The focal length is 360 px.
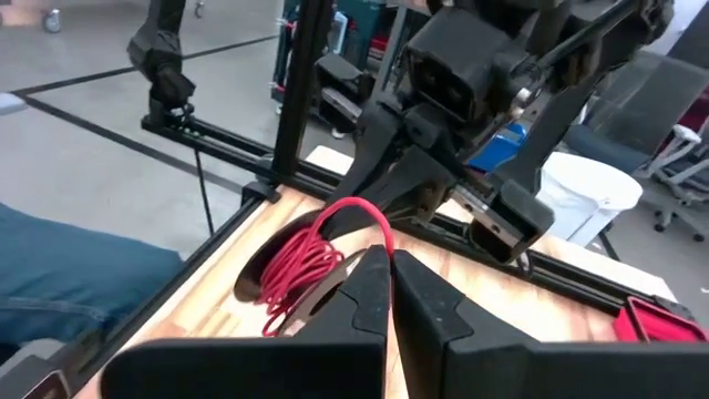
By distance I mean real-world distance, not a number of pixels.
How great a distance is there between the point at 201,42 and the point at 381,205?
3.784 m

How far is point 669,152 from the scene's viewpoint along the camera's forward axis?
2475 millimetres

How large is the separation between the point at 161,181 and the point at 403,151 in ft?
5.792

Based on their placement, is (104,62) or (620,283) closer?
(620,283)

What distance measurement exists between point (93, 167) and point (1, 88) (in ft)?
2.960

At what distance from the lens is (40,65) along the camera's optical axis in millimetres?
2247

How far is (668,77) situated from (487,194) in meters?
2.981

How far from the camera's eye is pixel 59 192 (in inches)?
57.98

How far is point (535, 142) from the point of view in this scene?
52.4cm

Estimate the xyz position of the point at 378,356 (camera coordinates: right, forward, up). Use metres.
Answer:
(0.002, 0.034, -0.015)

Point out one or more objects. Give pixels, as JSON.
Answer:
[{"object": "red cord", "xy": [387, 237]}]

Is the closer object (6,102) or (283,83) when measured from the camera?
(6,102)

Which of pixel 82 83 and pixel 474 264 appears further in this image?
pixel 82 83

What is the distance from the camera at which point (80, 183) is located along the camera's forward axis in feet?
5.072

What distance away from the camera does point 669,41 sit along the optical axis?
3.681 metres

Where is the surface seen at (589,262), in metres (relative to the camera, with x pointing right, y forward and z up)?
(0.455, 0.693, -0.118)

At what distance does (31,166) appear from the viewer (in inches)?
60.79

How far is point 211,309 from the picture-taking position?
399 mm
